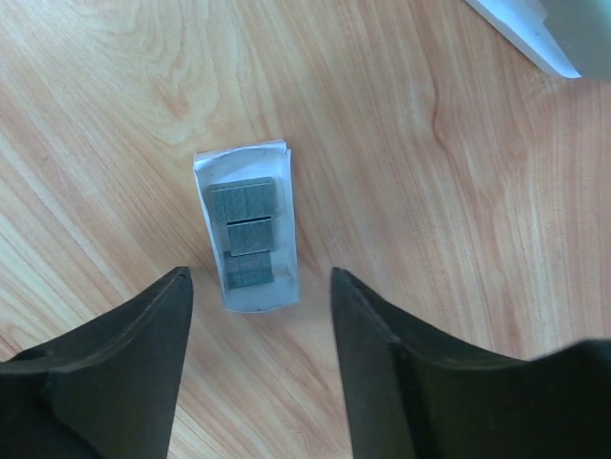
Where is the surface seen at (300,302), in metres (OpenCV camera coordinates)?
(-0.003, 0.030, 0.170)

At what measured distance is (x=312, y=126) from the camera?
0.463ft

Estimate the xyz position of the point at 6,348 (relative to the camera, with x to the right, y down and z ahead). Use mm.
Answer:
(-115, 46, 146)

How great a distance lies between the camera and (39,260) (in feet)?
0.445

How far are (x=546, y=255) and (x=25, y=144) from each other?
208 millimetres

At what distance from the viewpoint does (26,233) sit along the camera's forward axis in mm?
131

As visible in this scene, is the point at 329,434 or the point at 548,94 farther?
the point at 329,434

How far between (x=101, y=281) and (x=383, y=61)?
0.125m

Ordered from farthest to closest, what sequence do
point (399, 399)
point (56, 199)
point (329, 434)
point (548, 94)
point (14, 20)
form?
point (329, 434), point (548, 94), point (56, 199), point (14, 20), point (399, 399)

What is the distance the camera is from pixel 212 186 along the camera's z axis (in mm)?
128

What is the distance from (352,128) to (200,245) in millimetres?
68

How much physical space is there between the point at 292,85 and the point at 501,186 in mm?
93

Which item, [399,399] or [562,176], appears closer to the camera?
[399,399]

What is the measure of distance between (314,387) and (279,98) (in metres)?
0.130

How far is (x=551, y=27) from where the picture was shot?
122 millimetres

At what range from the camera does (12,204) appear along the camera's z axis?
126mm

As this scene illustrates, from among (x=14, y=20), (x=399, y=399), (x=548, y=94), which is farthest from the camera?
(x=548, y=94)

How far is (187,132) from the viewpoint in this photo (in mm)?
131

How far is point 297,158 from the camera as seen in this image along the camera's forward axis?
0.474ft

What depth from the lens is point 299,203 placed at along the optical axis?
15.2 cm

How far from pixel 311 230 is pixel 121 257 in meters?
0.071

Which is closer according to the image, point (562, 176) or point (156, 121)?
point (156, 121)

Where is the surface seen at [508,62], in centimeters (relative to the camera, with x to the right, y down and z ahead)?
(7.0, -5.8, 14.9)
